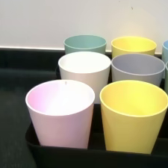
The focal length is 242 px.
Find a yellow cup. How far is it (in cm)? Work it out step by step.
Location: (134, 117)
Edge pixels: (102, 113), (164, 119)
Apparent span = √((164 − 102)² + (119 − 113)²) = 62 px
Actual span ≈ 7.2 cm
Distance from the camera = focal length × actual span / apparent span = 242 × 7.2 / 62 = 28.1 cm
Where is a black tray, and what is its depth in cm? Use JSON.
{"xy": [145, 165], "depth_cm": 28.7}
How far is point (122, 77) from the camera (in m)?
0.365
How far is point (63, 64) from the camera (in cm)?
38.5
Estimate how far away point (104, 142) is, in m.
0.356
